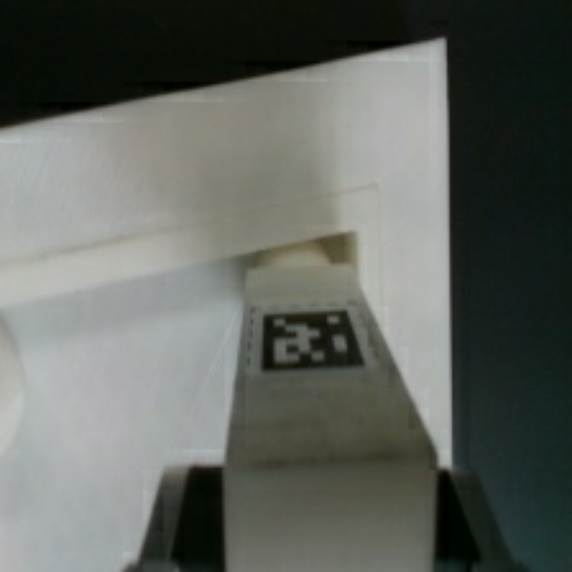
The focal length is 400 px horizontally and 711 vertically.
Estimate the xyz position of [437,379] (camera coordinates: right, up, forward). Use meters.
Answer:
(0.047, -0.018, 0.129)

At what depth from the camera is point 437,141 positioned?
0.12m

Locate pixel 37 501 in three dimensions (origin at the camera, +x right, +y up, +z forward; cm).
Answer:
(-10.0, -4.9, 16.0)

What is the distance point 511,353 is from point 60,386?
0.17m

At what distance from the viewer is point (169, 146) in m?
0.12

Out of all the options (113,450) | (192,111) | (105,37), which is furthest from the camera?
(113,450)

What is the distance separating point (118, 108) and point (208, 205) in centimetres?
2.9

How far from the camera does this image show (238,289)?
0.15 m

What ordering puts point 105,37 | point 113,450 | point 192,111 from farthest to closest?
point 113,450 → point 105,37 → point 192,111

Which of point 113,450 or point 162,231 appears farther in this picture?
point 113,450

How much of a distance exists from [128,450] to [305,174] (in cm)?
9.5

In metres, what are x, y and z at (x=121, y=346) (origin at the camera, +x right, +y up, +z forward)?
(-0.064, -0.014, 0.152)

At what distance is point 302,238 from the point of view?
12.3 cm

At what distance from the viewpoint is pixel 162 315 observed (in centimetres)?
15.1

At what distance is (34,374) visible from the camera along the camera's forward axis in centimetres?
15.2

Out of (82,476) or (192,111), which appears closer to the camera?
(192,111)

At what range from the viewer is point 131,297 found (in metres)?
0.15

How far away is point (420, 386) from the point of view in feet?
0.42

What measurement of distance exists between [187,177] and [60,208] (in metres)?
0.04

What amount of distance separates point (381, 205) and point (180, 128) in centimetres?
6.1

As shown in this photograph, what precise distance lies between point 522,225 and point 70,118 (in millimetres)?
155

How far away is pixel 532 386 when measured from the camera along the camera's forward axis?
161mm

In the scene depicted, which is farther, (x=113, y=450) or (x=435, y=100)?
(x=113, y=450)
